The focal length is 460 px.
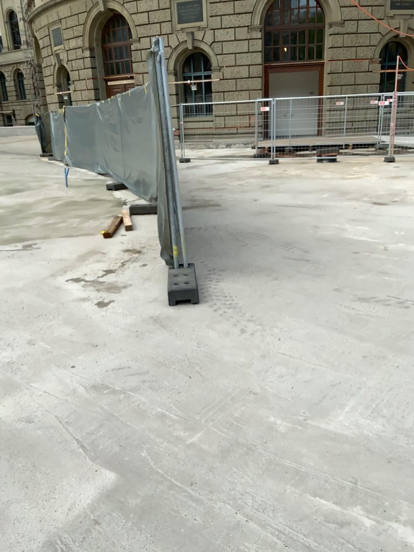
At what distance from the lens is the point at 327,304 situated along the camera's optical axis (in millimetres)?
3621

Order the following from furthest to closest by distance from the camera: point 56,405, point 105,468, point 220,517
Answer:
point 56,405, point 105,468, point 220,517

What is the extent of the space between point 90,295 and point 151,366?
1356 millimetres

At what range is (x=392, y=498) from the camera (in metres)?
1.80

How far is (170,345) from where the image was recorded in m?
3.07

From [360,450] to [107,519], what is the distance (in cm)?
111

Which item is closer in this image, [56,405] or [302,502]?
[302,502]

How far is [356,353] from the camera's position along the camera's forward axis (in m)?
2.88

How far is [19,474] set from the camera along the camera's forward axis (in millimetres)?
1994

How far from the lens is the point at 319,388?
8.33 feet

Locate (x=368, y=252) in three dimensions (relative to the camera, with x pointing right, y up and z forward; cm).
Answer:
(169, 23, 485)

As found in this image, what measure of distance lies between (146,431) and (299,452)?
2.39 ft

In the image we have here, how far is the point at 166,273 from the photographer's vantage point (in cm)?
411

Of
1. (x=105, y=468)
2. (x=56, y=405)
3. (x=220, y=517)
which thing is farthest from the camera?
(x=56, y=405)

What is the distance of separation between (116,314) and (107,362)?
2.36 ft

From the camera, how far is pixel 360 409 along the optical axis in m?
2.34

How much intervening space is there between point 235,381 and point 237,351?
1.15ft

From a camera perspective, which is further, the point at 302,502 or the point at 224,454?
the point at 224,454

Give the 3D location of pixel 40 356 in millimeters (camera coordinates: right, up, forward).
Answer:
(-1074, -524, 2967)

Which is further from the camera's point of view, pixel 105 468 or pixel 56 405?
pixel 56 405

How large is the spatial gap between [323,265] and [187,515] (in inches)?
125

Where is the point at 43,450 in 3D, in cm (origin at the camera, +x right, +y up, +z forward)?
(-76, -81, 213)

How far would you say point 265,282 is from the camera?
162 inches
